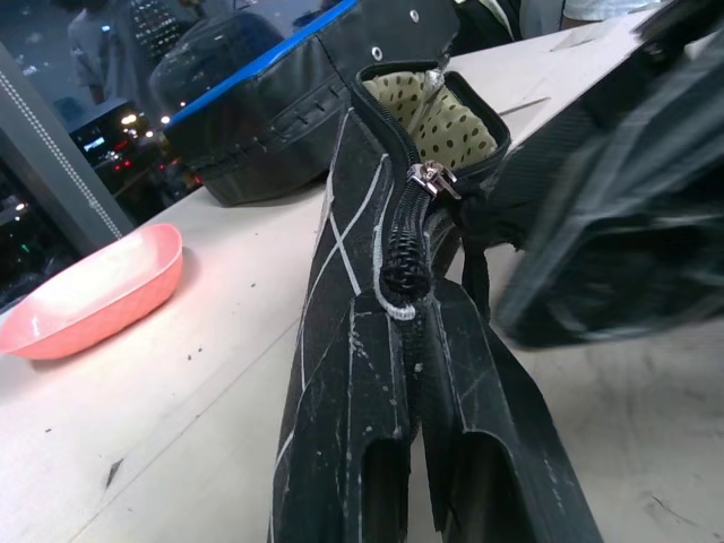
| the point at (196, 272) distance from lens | 388 mm. |
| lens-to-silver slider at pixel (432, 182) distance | 106 mm. |
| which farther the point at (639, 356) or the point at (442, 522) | The point at (639, 356). |
